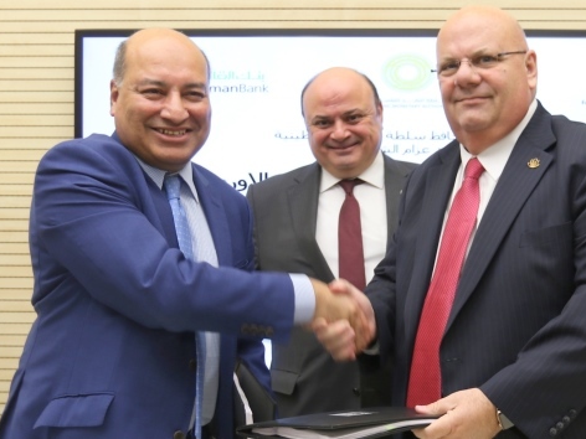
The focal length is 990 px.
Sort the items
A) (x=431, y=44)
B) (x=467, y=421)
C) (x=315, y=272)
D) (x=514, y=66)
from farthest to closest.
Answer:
(x=431, y=44), (x=315, y=272), (x=514, y=66), (x=467, y=421)

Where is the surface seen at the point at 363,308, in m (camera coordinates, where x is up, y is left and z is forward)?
(-0.21, -0.17, 2.38)

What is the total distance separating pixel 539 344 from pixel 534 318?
0.27 ft

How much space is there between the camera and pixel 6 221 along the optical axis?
458cm

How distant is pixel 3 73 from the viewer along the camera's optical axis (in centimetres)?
457

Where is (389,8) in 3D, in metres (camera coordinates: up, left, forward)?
(0.94, -0.43, 4.40)

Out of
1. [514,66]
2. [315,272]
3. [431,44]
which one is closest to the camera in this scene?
[514,66]

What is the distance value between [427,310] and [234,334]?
0.45 meters

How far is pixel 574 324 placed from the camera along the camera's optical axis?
195 centimetres

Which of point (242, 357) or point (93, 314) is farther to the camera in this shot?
point (242, 357)

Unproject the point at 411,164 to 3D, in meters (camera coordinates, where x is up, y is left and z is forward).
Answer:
(0.20, -0.43, 3.59)

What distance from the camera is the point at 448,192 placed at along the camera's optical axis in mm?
2386

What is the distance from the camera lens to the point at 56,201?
81.7 inches

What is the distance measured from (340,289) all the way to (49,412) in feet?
2.37

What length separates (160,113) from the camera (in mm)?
2242

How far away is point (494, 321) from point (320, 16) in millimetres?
2642

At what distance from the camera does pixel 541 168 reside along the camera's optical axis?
213 centimetres

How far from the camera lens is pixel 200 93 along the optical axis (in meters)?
2.33

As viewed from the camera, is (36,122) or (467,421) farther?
(36,122)

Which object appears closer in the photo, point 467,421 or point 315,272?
point 467,421

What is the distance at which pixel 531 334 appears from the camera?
2.07 metres

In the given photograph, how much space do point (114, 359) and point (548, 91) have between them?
2.71 meters

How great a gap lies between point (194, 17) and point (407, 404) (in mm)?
2642
